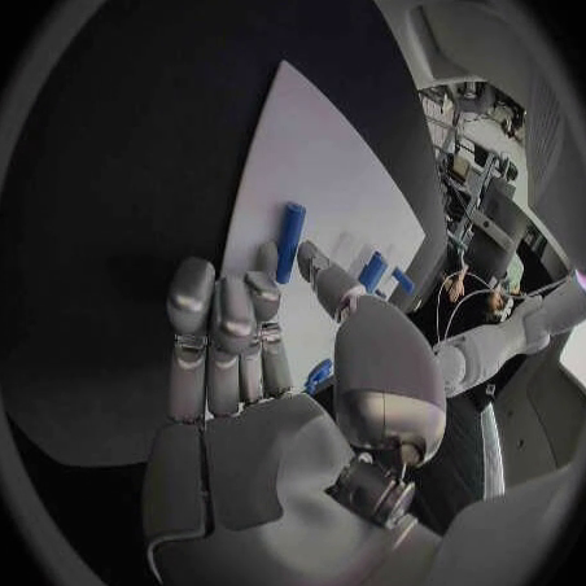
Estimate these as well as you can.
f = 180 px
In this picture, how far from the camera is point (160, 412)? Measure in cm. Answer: 17.1
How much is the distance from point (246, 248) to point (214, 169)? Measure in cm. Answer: 5.0
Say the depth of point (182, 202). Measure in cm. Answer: 8.7
